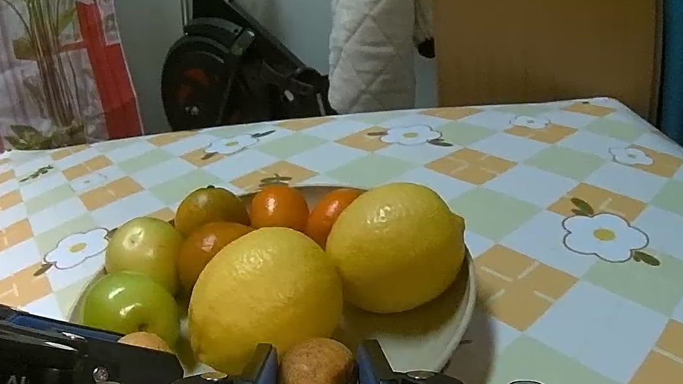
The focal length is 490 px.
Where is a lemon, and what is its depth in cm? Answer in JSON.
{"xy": [396, 247], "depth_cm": 19.8}
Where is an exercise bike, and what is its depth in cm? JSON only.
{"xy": [228, 70], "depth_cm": 125.4}
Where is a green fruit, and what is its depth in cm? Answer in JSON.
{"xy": [145, 244], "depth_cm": 23.6}
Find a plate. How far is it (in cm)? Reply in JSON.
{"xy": [421, 338], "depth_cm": 20.1}
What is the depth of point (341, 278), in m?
0.20
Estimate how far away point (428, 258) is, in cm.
19.7
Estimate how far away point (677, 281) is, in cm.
21.0
